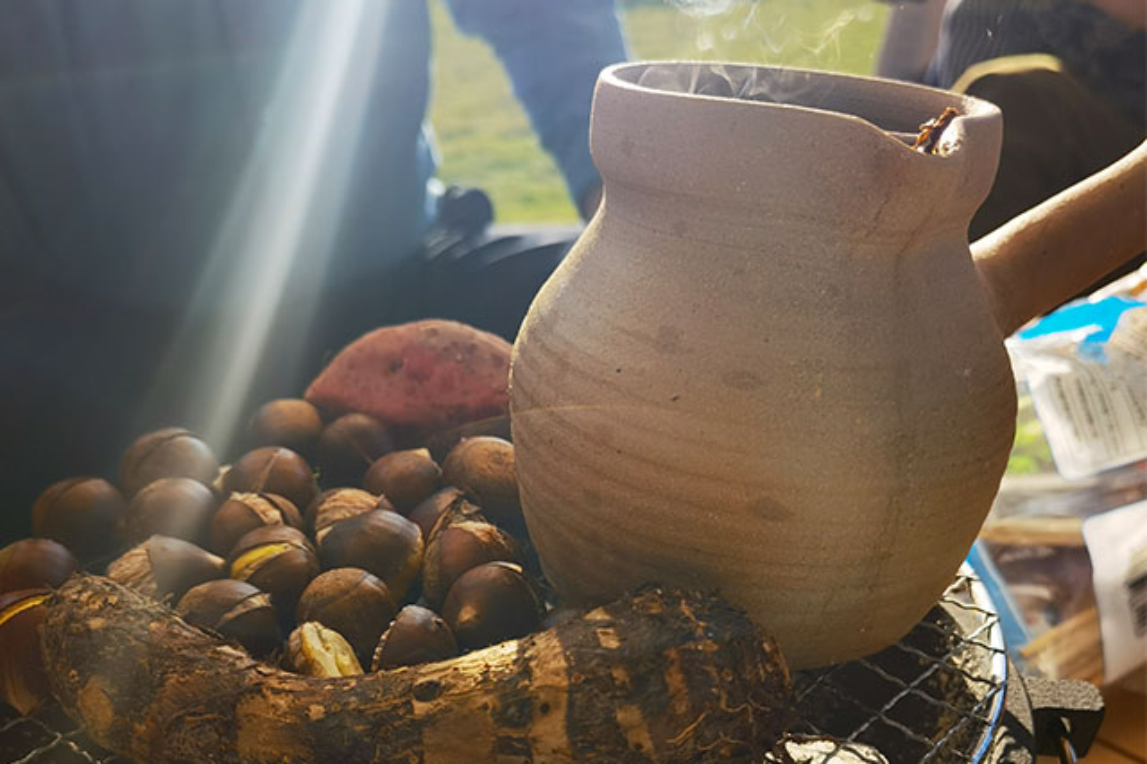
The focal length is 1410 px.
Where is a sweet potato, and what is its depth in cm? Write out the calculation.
Position in the image: (418, 377)
Edges: (310, 384), (508, 372)
Size in the image = sqrt((508 - 310)^2 + (384 - 372)^2) = 198 px
True size: about 6.5 cm
Distance = focal length * true size / size in the image = 1410 * 6.5 / 198 = 46.3 cm
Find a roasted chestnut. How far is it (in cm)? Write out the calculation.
Position in the image: (165, 567)
Edges: (108, 571), (221, 565)
Size in the image = sqrt((221 - 108)^2 + (571 - 565)^2) = 113 px
True size: about 3.0 cm
Distance = focal length * true size / size in the image = 1410 * 3.0 / 113 = 37.4 cm
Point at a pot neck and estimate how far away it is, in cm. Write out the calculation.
Position in the image: (796, 149)
Edges: (592, 131), (993, 167)
Size in the image = sqrt((993 - 592)^2 + (167 - 131)^2) = 403 px
True size: about 8.3 cm
Distance = focal length * true size / size in the image = 1410 * 8.3 / 403 = 29.0 cm
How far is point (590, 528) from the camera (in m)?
0.32
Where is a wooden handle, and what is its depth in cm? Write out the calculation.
Position in the image: (1065, 243)
Edges: (990, 302), (1146, 180)
Size in the image = sqrt((1146 - 990)^2 + (302 - 180)^2) = 198 px
True size: about 4.9 cm
Distance = focal length * true size / size in the image = 1410 * 4.9 / 198 = 34.9 cm
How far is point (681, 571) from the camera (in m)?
0.31
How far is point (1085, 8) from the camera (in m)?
0.55
